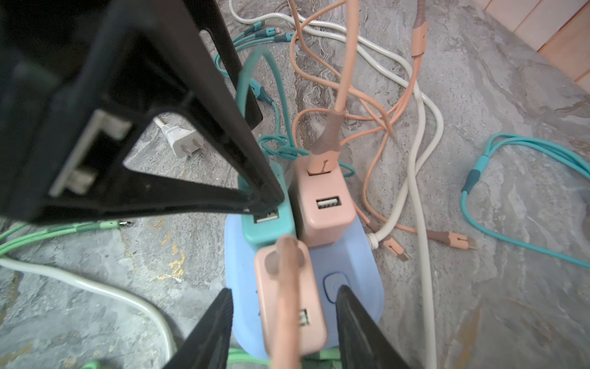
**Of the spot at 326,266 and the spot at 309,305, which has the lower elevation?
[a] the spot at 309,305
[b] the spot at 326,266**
b

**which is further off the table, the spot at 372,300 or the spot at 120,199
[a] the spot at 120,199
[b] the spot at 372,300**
a

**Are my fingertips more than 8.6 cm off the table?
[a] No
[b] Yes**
a

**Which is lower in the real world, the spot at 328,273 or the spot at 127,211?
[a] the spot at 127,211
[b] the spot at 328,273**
b

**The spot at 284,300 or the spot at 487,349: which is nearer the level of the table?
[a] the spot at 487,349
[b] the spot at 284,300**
a

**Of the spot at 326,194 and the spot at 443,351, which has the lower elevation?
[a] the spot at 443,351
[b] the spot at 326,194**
a

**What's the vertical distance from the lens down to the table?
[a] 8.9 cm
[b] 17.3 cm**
b

